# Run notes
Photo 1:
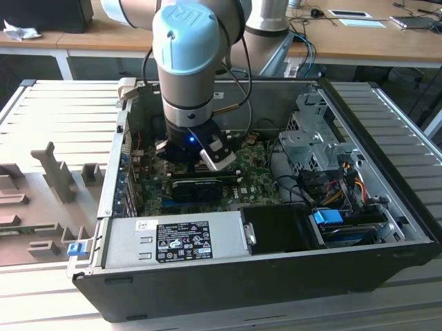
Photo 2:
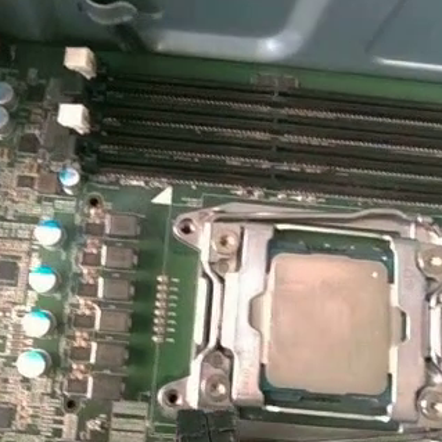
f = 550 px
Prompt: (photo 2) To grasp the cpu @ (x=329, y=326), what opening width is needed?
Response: 0.042 m

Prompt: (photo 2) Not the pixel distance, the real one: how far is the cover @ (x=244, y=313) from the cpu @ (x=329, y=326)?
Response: 0.027 m

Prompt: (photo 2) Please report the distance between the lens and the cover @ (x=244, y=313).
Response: 0.174 m

